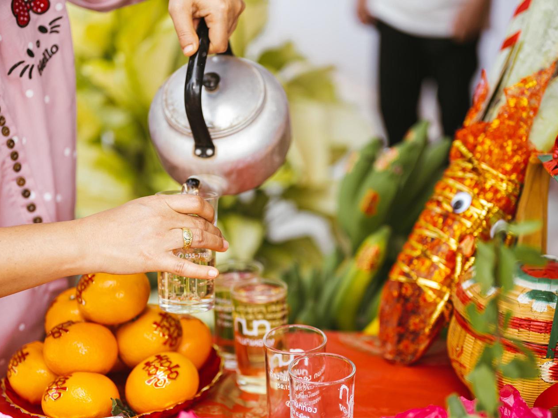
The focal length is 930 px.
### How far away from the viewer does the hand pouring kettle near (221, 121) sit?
102.7 cm

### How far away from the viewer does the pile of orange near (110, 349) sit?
104.1 cm

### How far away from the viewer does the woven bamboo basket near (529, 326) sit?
97.8 cm

